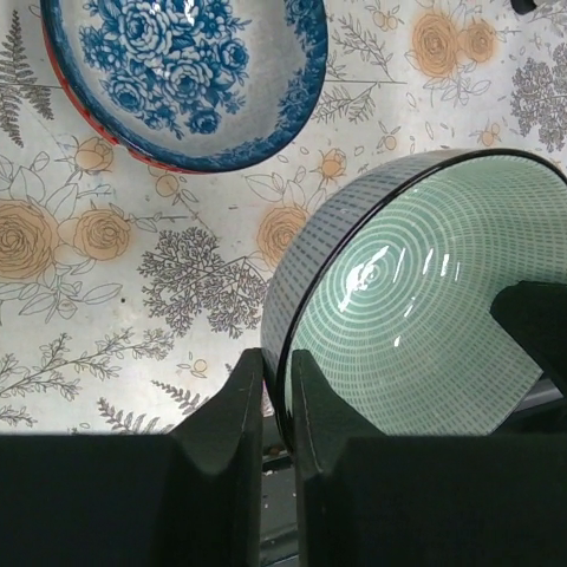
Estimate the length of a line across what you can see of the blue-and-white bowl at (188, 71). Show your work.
True size ≈ 10.9 cm
Edges: (63, 86), (321, 86)
Apparent size = 321 − 63 = 258 px
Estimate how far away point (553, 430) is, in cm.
41.7
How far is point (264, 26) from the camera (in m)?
0.24
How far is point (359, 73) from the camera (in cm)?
31.8
